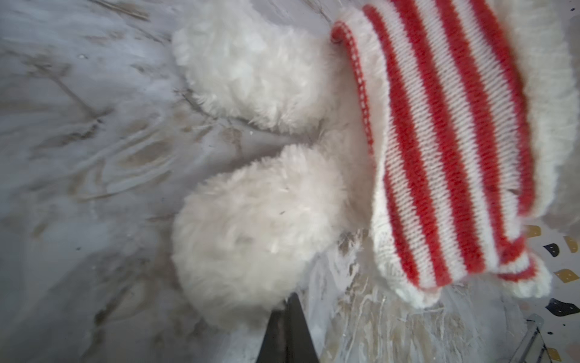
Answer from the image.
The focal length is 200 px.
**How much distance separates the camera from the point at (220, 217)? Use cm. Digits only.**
8.1

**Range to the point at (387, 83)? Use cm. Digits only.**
9.2

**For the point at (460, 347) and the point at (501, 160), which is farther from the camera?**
point at (460, 347)

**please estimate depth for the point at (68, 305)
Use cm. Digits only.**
8.5

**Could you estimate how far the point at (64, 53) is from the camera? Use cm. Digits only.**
11.0

